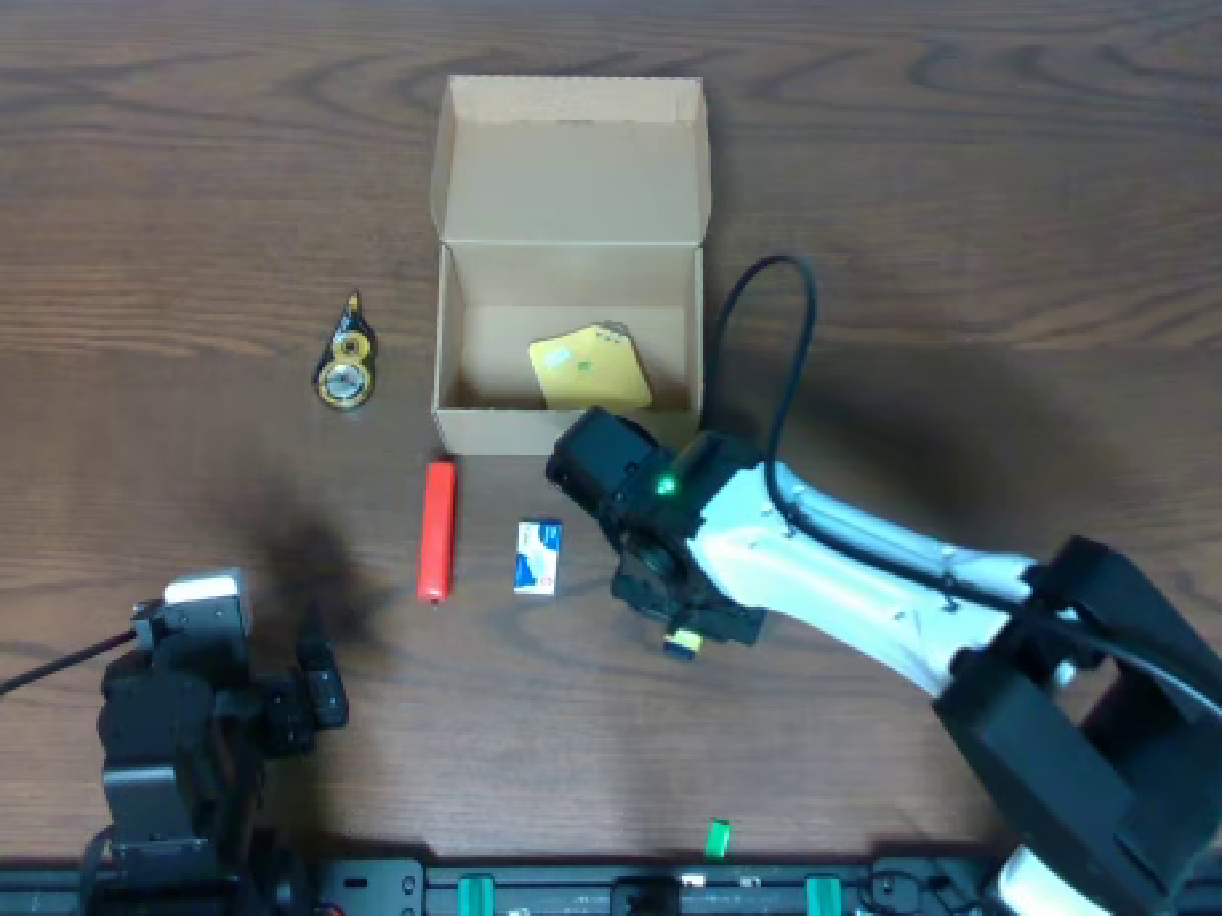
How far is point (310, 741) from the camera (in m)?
0.749
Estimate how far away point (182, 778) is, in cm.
59.3
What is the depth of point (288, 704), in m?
0.730
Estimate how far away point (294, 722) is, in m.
0.739
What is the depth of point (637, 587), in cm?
80.1
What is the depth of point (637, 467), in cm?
69.8
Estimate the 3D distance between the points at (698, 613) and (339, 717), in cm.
23.7
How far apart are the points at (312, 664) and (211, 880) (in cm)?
15.6
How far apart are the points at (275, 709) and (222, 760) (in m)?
0.105
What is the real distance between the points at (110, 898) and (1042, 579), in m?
0.485
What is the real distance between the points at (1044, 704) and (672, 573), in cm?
22.7
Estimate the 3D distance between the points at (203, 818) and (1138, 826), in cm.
44.0
